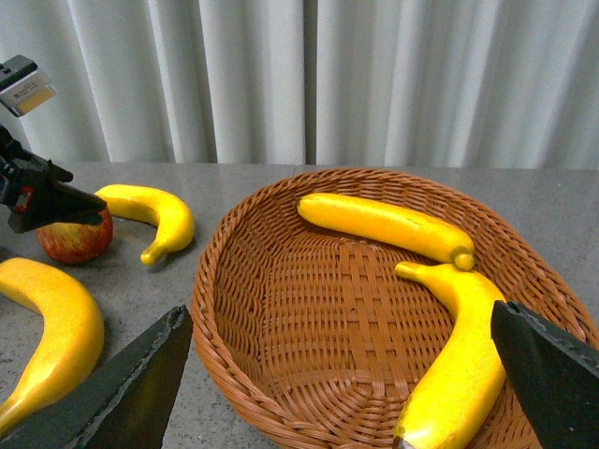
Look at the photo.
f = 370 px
Projected onto the approach axis, the distance from the fingertips to the smooth bright-yellow banana near <452, 399> comes to 49 mm.
Measured at the fingertips, my distance to the brown woven wicker basket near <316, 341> is 196 mm.
To bring the tool in line with the smooth bright-yellow banana near <452, 399>, nudge it right.
